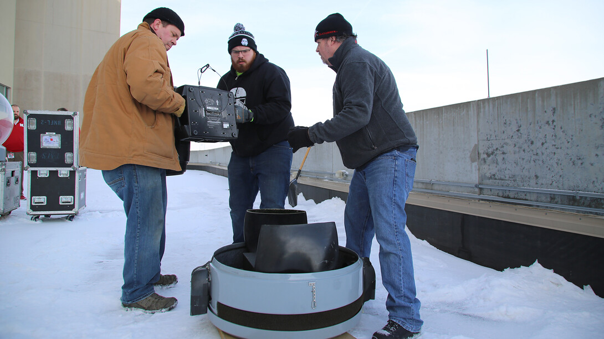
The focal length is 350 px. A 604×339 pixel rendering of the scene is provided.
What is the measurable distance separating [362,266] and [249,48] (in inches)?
69.6

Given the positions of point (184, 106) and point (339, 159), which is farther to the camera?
point (339, 159)

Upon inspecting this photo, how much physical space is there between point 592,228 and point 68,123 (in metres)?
5.84

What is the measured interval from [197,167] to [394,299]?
2353 cm

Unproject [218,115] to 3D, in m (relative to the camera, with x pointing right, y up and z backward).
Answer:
(-0.53, 0.34, -2.21)

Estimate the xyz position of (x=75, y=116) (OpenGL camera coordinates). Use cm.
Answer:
(-326, 76, -500)

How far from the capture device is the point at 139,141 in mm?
1901

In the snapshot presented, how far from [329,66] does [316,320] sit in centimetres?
142

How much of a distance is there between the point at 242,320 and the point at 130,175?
1.01 meters

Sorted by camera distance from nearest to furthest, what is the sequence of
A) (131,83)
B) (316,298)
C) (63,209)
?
(316,298) → (131,83) → (63,209)

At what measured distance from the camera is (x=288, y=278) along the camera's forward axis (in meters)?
1.46

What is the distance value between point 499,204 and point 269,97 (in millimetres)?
2193

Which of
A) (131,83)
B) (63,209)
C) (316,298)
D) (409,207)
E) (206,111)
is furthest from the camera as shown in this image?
(63,209)

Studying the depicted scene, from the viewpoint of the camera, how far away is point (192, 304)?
1.62 m

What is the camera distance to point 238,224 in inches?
103

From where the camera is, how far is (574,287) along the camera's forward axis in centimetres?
215

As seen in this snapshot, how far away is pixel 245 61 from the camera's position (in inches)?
103

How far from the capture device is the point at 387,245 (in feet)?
5.68

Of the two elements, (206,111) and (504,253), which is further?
(504,253)

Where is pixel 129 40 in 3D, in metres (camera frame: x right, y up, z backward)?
(-0.95, 0.72, -1.92)

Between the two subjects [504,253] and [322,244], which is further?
[504,253]

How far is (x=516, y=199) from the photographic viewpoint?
3.04 metres

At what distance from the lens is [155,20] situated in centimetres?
209
